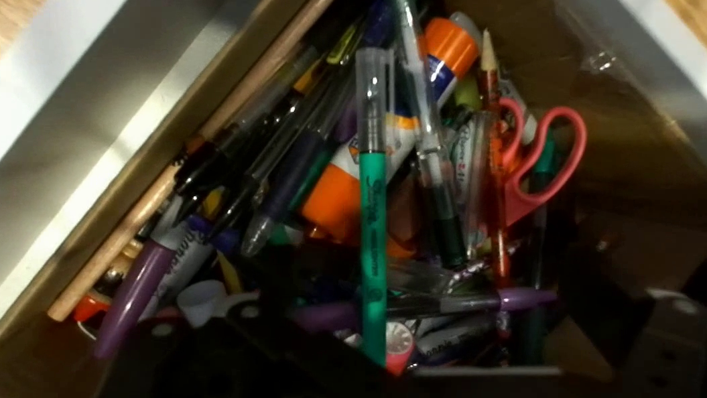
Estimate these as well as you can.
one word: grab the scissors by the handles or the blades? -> handles
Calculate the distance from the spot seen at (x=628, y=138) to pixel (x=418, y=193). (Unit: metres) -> 0.096m.
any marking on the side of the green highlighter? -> dark printed lettering
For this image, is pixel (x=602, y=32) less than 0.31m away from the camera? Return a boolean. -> True
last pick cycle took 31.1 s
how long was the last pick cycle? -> 31.1 s
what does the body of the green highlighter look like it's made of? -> translucent plastic
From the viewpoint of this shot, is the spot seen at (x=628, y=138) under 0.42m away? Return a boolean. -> True
